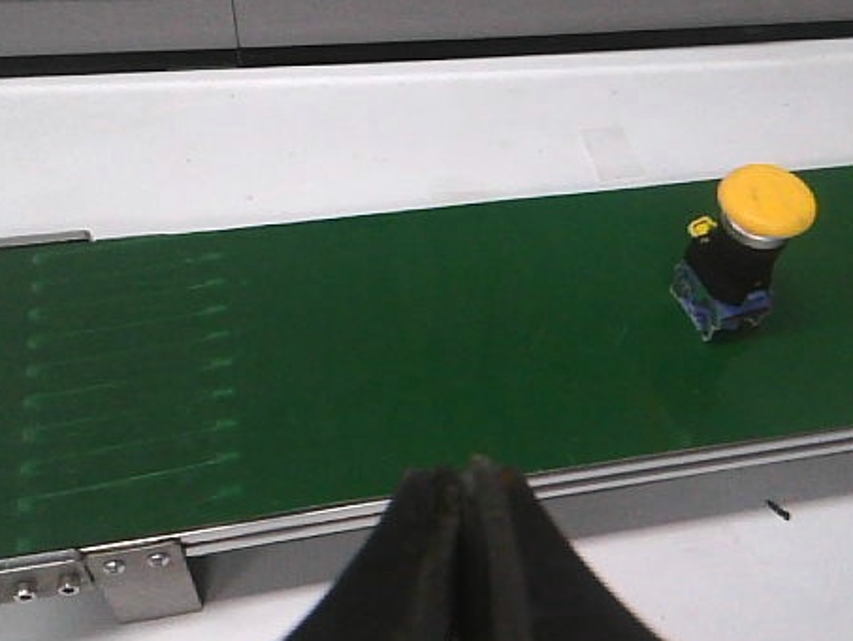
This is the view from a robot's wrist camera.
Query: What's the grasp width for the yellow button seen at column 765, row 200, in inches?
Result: The yellow button seen at column 765, row 200 is roughly 1.4 in across.
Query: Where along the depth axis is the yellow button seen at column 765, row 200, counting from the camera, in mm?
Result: From where the picture was taken, the yellow button seen at column 765, row 200 is about 365 mm away.
